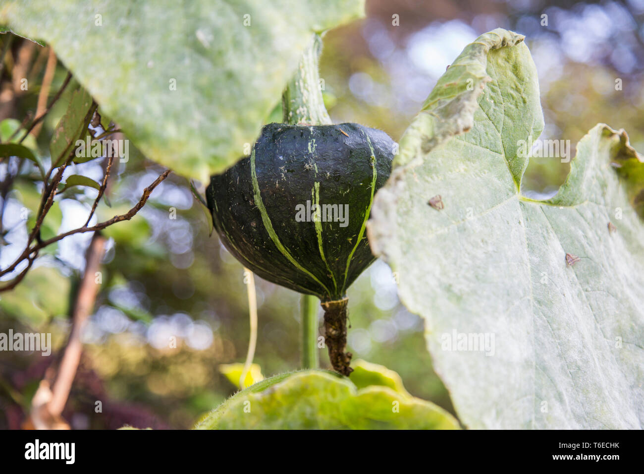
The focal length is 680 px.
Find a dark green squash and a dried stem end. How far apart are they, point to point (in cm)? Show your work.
Dark green squash: at (289, 208), depth ≈ 44.6 cm
Dried stem end: at (337, 334), depth ≈ 47.6 cm
Difference across the image ≈ 9.2 cm
Depth difference = 47.6 - 44.6 = 3.0 cm
Total distance = √(difference across the image² + depth difference²) = √(9.2² + 3.0²) = 9.7 cm
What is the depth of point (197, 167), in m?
0.295
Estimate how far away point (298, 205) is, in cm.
44.4
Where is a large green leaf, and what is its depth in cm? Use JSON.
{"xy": [323, 407], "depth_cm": 36.4}
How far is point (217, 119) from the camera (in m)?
0.300
